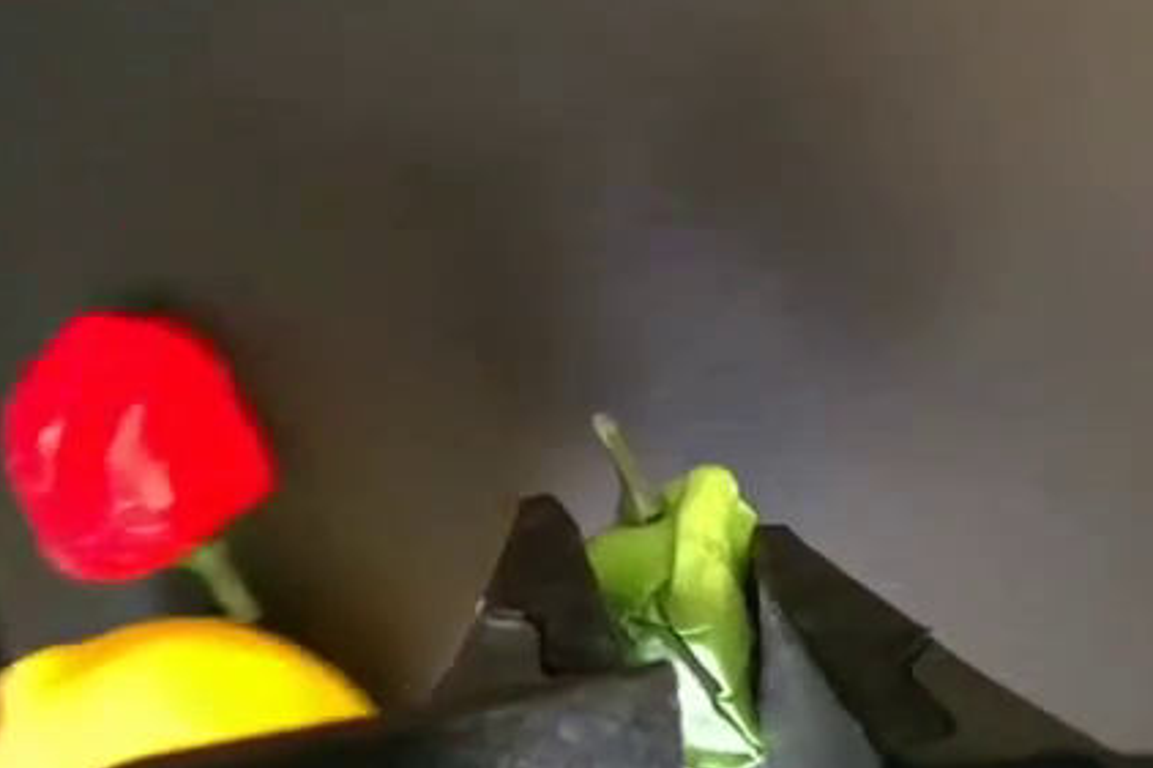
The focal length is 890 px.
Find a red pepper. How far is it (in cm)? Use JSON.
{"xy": [132, 438], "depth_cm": 11.6}
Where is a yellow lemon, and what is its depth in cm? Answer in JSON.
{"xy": [187, 684], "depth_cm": 12.3}
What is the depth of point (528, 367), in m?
0.13
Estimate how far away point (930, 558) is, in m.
0.12
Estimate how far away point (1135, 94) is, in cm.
10.1
